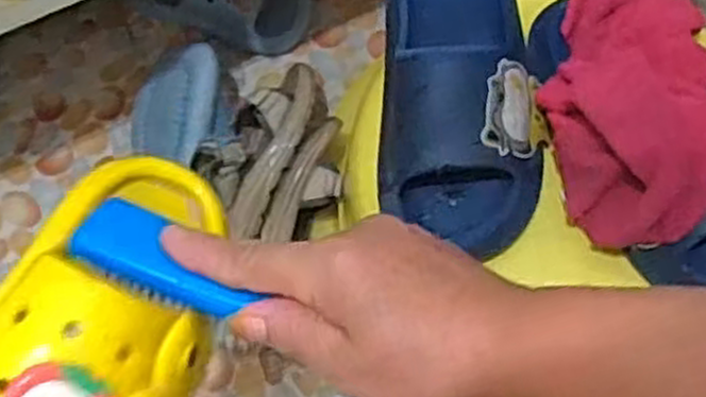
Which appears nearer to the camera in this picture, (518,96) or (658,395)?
(658,395)

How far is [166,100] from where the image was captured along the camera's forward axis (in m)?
0.800

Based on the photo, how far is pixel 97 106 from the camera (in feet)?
2.904

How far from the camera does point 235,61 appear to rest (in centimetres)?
89.5

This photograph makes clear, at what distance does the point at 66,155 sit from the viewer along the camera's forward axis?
882mm

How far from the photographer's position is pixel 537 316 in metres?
0.310

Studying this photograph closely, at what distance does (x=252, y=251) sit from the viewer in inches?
13.57

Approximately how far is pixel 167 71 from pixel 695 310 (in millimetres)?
615

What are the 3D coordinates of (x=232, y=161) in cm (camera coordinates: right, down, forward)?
(-9.8, -3.1, 72.0)

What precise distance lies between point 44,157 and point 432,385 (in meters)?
0.665

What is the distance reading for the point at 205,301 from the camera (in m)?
0.367

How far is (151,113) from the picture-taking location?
0.810 meters

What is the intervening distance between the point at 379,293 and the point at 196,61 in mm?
520

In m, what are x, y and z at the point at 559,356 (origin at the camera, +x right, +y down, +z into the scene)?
(0.075, 0.057, 0.302)

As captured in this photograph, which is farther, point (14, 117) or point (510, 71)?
point (14, 117)

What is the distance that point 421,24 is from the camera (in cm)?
63.8

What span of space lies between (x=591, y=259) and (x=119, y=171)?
34.8 cm

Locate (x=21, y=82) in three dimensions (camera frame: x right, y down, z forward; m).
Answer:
(-0.339, -0.123, 0.929)

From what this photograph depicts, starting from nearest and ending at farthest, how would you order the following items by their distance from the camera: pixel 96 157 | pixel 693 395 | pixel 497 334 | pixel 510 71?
1. pixel 693 395
2. pixel 497 334
3. pixel 510 71
4. pixel 96 157

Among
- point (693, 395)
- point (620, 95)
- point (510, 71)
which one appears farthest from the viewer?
point (510, 71)

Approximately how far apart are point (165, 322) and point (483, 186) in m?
0.309

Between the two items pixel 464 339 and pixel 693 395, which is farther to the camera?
pixel 464 339

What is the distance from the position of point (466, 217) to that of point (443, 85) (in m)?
0.097
